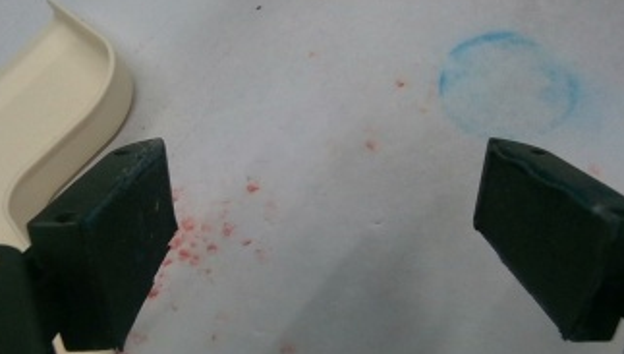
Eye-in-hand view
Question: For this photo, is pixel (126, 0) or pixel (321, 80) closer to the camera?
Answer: Pixel (321, 80).

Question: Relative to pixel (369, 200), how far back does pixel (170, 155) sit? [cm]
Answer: 2.8 centimetres.

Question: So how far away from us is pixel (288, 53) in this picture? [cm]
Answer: 18.4 centimetres.

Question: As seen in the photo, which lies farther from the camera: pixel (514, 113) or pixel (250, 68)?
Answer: Pixel (250, 68).

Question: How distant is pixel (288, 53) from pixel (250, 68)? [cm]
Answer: 1.8 centimetres.

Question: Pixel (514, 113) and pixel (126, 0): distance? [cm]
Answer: 20.5 centimetres.

